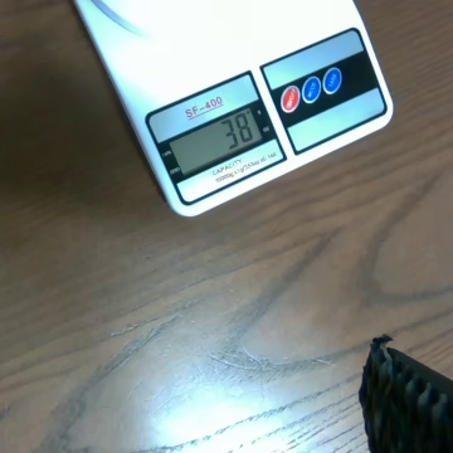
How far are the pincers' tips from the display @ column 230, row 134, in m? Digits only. 0.165
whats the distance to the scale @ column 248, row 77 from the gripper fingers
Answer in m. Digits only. 0.187
